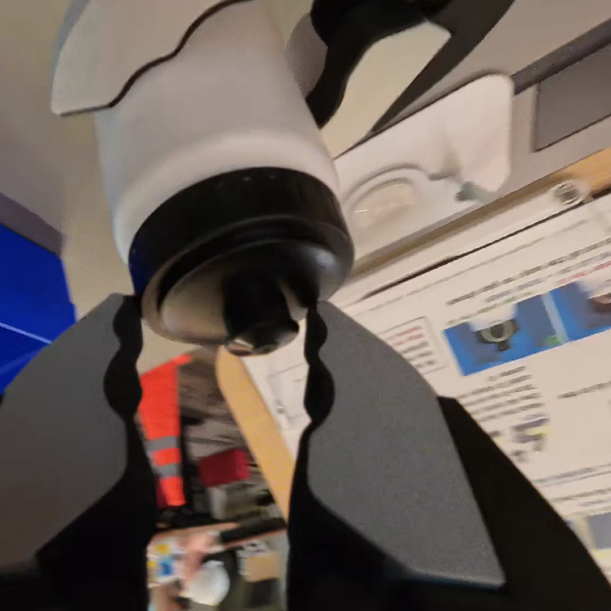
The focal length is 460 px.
Relative to the camera, is the spot at column 220, row 30 nearer than the spot at column 223, row 378? Reply YES or NO.
Answer: YES
Do you think the spot at column 272, row 410 or the spot at column 191, row 158 is closer to the camera?
Answer: Looking at the spot at column 272, row 410 and the spot at column 191, row 158, the camera sits closer to the spot at column 191, row 158.
camera to the spot at column 114, row 446 distance pls
Use mm.
Answer: The depth of the spot at column 114, row 446 is 72 millimetres.
